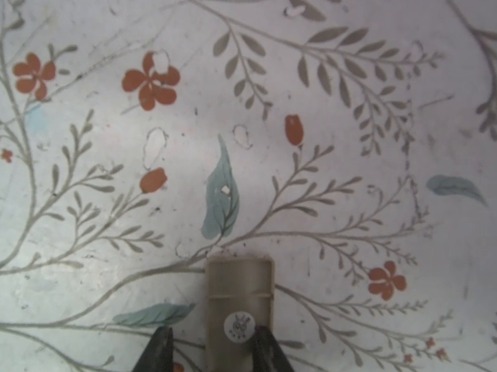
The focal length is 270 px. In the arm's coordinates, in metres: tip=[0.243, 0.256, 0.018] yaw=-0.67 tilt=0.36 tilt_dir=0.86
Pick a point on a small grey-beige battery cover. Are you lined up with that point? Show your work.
Small grey-beige battery cover: pixel (239, 279)
Spot straight below the gripper: (210, 336)
Offset right in the image ≈ 0.010 m
Offset up in the image ≈ 0.019 m
Image right, in the arm's axes = (cos(yaw), sin(yaw)) = (cos(-0.67), sin(-0.67)) = (0.784, -0.621)
Image up, in the arm's axes = (-sin(yaw), cos(yaw)) = (0.621, 0.784)
Move = offset right * image right + offset up * image up = 0.010 * (0.784, -0.621) + 0.019 * (0.621, 0.784) = (0.020, 0.009) m
Target = tip + move = (0.243, 0.256) + (0.020, 0.009) = (0.263, 0.265) m
Length of the move = sqrt(0.020^2 + 0.009^2) = 0.022 m
Lined up (within 0.02 m)? 0.022 >= 0.02, so no
